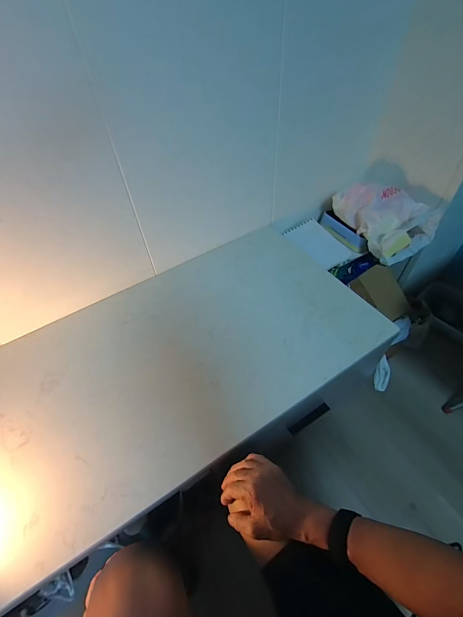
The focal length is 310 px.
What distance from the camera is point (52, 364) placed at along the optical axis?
683 mm

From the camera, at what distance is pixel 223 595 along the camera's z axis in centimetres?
69.2

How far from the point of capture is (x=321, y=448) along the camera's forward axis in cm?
92.6

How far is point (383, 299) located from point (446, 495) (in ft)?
1.875

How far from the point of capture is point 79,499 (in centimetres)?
51.9

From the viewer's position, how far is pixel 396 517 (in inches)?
32.74

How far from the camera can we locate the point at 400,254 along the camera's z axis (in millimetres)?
947

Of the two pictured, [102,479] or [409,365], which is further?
[409,365]

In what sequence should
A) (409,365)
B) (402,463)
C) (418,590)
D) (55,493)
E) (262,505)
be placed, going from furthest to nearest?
1. (409,365)
2. (402,463)
3. (55,493)
4. (262,505)
5. (418,590)

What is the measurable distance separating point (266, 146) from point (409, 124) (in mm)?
453

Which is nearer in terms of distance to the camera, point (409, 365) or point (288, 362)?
point (288, 362)

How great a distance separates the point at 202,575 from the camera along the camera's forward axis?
0.726m

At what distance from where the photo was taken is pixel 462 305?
111.2 cm

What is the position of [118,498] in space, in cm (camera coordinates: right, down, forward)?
(-19.2, 32.0, 51.8)

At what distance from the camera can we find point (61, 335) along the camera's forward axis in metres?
0.738

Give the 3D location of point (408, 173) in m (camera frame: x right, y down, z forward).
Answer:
(0.544, -0.416, 0.943)

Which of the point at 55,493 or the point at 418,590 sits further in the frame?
the point at 55,493

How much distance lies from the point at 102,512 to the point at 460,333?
4.137ft

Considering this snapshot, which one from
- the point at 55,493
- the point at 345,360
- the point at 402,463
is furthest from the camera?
the point at 402,463

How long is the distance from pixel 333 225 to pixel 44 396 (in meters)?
0.937

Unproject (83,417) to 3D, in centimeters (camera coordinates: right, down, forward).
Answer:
(-29.1, 21.6, 60.5)

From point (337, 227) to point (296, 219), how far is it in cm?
14.1

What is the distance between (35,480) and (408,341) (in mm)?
1199
